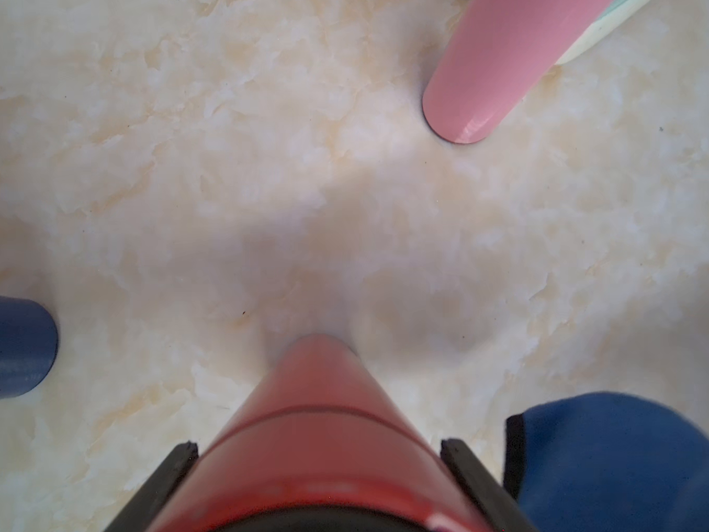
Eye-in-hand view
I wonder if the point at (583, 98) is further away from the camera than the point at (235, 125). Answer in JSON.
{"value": true}
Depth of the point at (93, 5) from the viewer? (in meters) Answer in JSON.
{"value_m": 0.272}
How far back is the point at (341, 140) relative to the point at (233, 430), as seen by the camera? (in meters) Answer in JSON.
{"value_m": 0.199}
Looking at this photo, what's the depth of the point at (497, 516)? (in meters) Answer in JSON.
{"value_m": 0.068}
